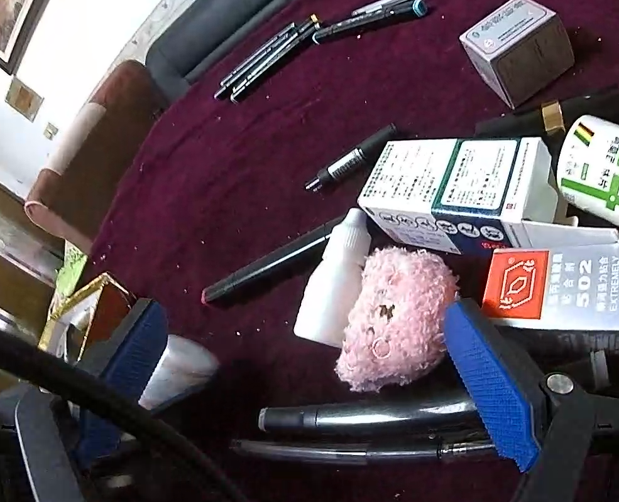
need distance the point at (69, 344) to the point at (415, 318)
Use cm.
=> 33.4cm
Could you check which is nearer to the camera, the point at (183, 207) or the point at (109, 72)?
=> The point at (183, 207)
Which sits in front relative to the camera, the point at (281, 263) or the point at (471, 245)?
=> The point at (471, 245)
